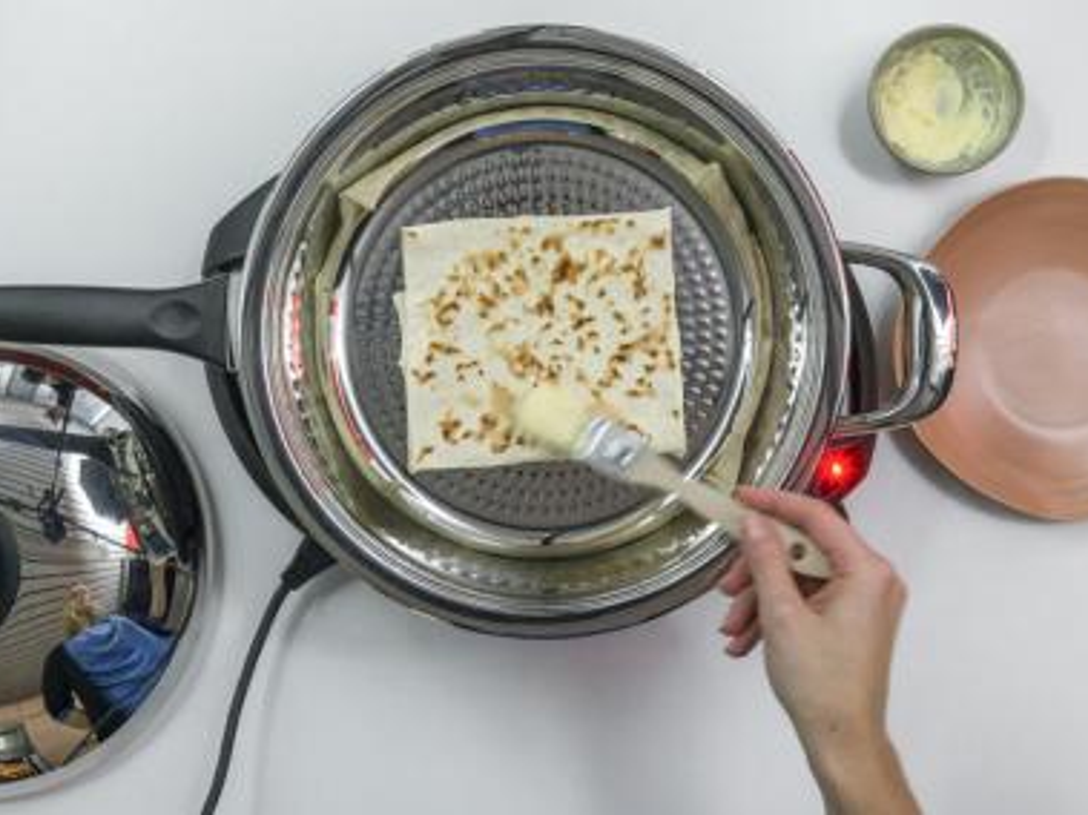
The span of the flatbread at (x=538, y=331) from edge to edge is 14 centimetres.
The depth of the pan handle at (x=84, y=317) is 67 centimetres.
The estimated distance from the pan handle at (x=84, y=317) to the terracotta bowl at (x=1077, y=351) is 54 centimetres.
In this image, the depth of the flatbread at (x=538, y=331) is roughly 73 centimetres.
